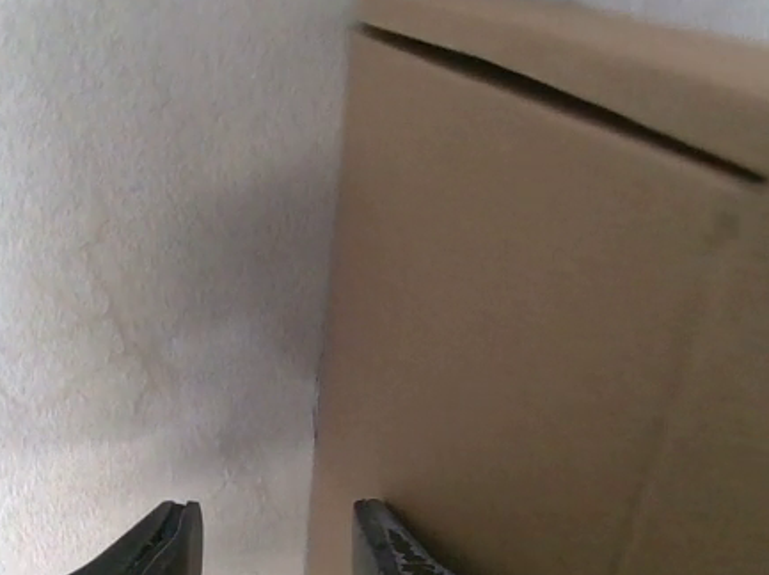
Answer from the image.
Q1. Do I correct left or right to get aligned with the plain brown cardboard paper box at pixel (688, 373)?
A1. right

